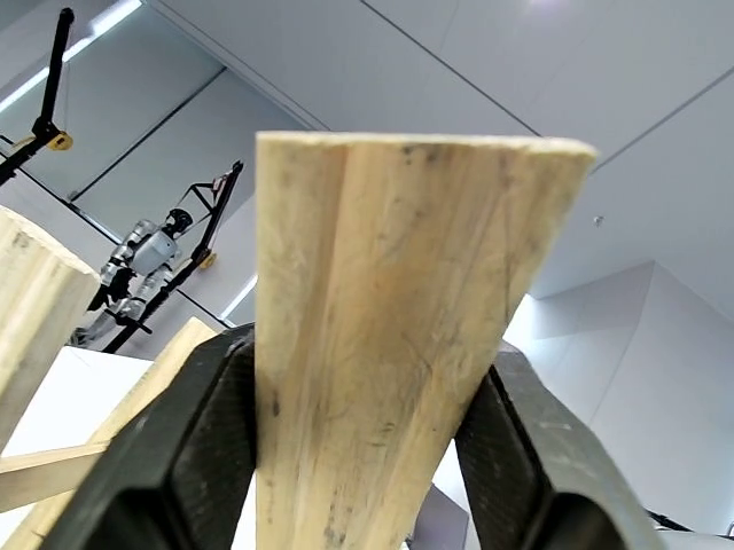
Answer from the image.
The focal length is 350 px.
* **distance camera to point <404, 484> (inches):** 3.1
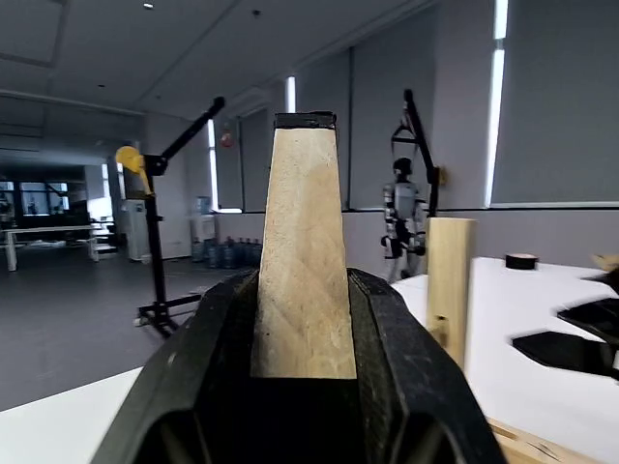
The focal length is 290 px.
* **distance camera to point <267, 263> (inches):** 3.6
